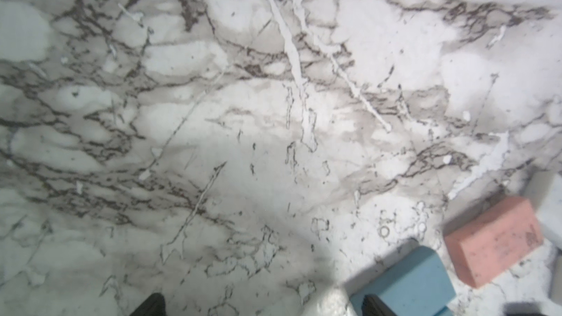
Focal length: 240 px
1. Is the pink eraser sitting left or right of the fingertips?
Going by the photo, right.
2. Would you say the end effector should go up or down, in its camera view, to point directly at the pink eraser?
Move the hand up.
